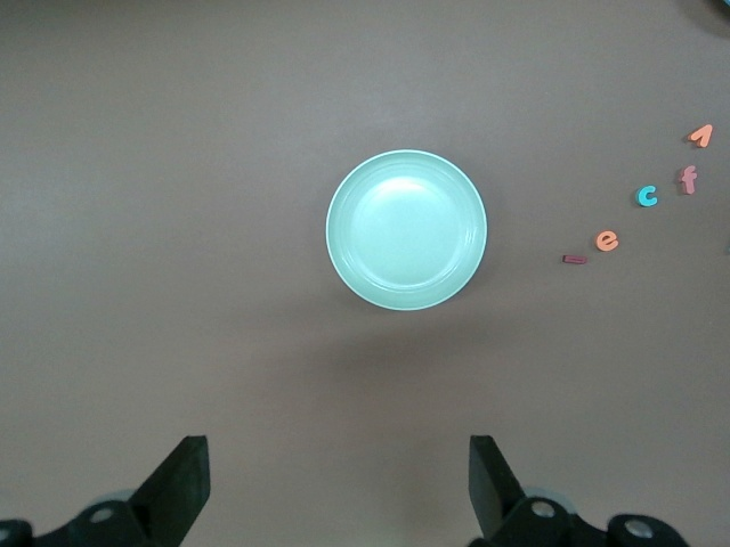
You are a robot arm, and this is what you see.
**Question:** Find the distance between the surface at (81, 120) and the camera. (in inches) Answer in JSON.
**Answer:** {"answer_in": 22.0}

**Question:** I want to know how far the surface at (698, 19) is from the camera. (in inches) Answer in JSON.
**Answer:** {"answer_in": 19.8}

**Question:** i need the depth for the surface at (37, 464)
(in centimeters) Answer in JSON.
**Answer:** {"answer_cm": 65.7}

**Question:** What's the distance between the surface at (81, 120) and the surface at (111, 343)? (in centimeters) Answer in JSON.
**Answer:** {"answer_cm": 29.9}

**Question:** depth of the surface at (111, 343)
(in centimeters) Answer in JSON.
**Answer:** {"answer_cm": 61.5}

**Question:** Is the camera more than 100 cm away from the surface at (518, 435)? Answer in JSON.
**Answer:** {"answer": false}

